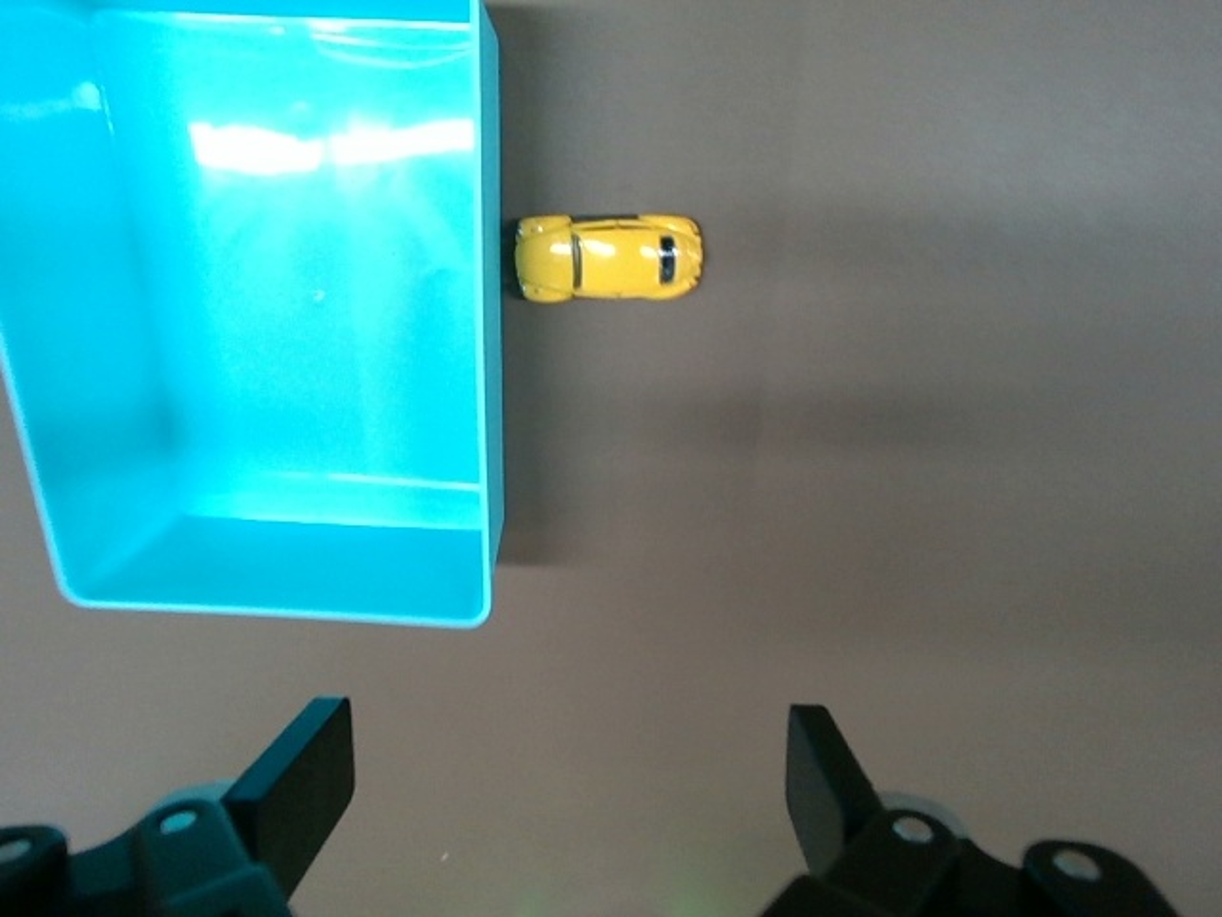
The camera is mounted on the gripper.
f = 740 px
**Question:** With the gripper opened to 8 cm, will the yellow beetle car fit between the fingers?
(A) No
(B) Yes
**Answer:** (B) Yes

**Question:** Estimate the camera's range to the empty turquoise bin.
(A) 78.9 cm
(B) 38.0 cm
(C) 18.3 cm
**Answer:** (B) 38.0 cm

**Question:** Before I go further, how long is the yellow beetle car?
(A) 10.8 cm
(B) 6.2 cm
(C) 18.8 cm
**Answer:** (A) 10.8 cm

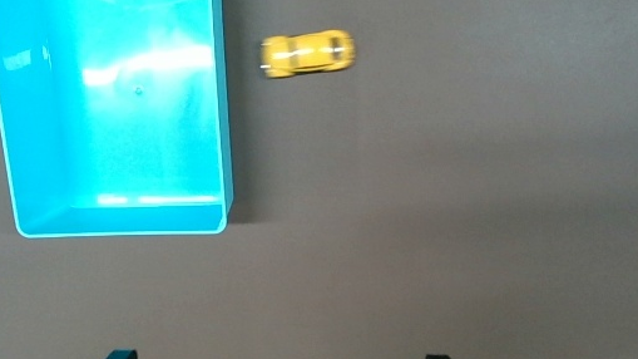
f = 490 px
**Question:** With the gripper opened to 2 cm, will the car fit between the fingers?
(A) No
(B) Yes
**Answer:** (A) No

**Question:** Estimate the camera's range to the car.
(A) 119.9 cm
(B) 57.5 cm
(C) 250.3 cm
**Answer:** (B) 57.5 cm

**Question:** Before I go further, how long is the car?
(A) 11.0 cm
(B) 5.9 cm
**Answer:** (A) 11.0 cm

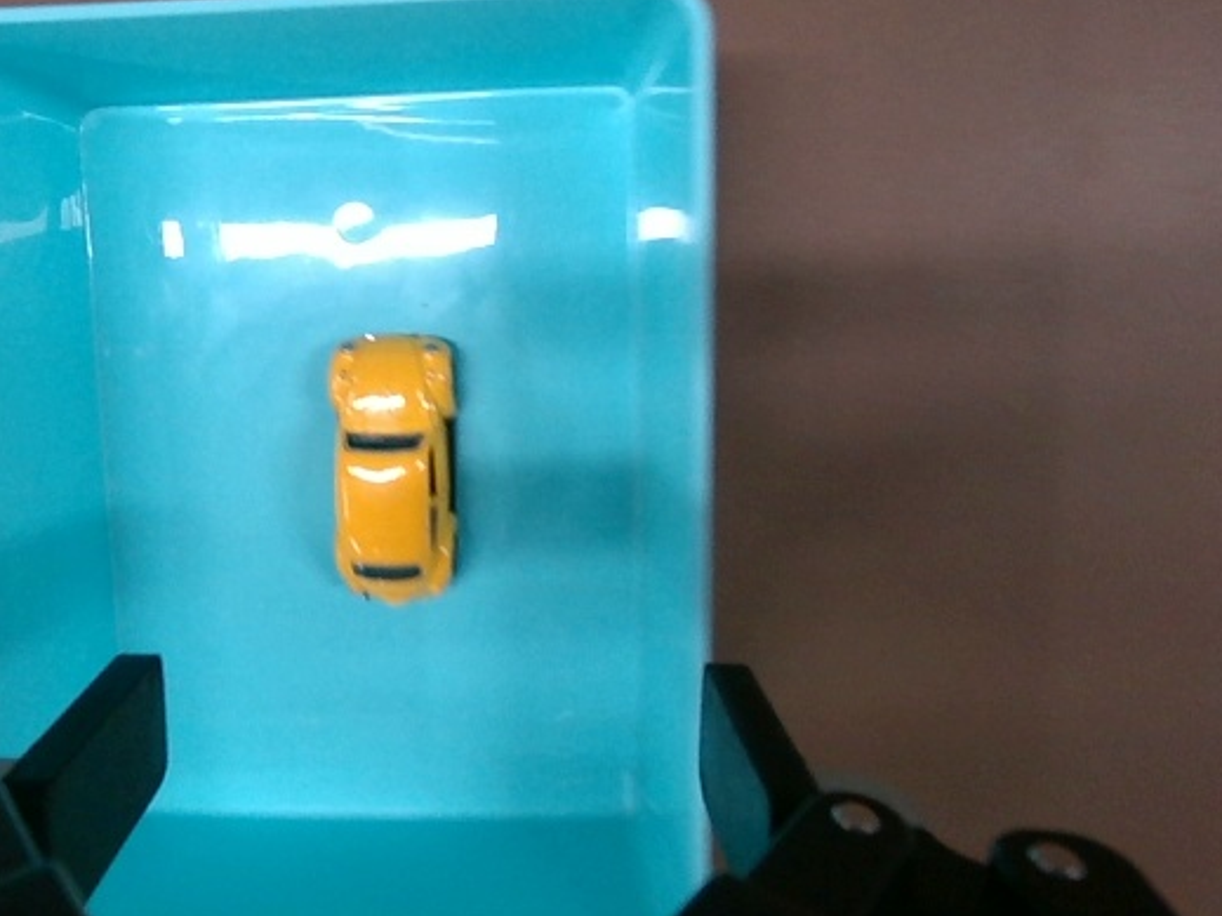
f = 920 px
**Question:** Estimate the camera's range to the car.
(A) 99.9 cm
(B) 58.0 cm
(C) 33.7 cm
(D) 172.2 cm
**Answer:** (C) 33.7 cm

